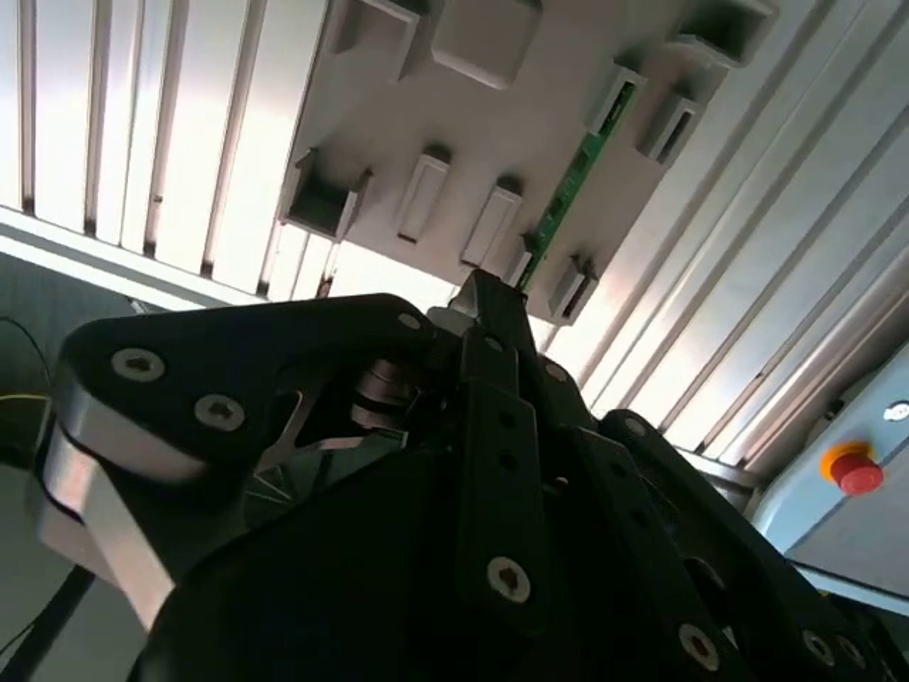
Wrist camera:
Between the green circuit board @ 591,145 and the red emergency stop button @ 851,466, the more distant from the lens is the red emergency stop button.
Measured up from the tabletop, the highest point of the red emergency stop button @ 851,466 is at 6.0 cm.
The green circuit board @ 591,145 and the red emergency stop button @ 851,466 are 28.3 cm apart.
